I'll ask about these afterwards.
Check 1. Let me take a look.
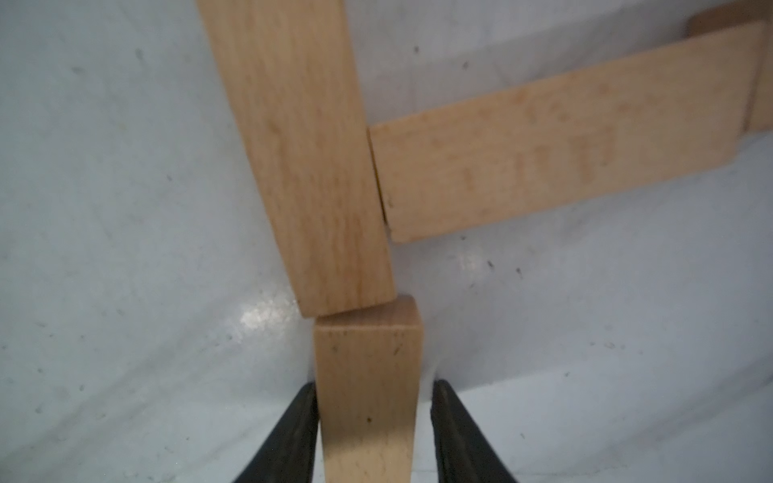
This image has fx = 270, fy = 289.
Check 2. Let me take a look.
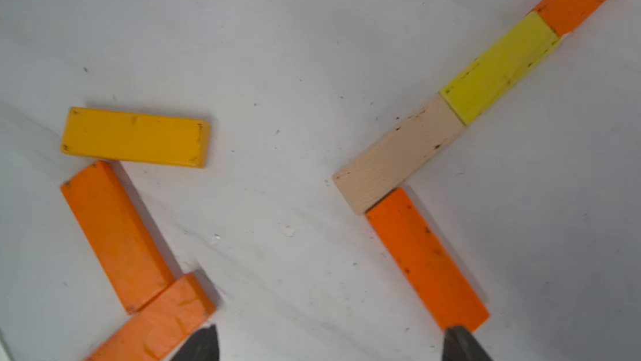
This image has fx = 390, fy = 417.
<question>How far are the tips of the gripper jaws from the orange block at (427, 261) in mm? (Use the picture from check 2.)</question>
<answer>around 157 millimetres</answer>
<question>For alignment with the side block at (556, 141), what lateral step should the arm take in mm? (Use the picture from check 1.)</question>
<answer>right: 37 millimetres</answer>
